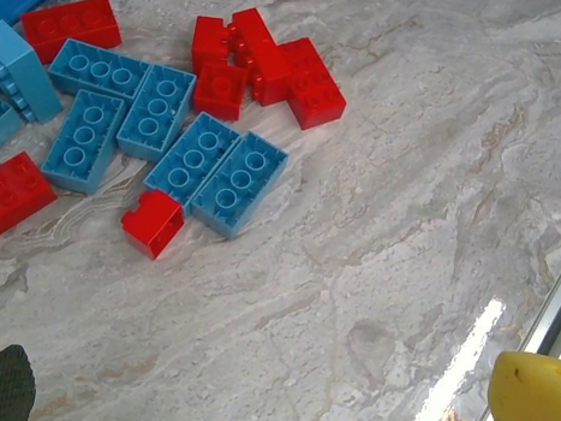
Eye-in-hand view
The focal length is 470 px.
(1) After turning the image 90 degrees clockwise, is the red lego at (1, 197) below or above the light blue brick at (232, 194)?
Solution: above
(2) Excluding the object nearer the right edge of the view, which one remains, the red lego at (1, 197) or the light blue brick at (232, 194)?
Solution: the red lego
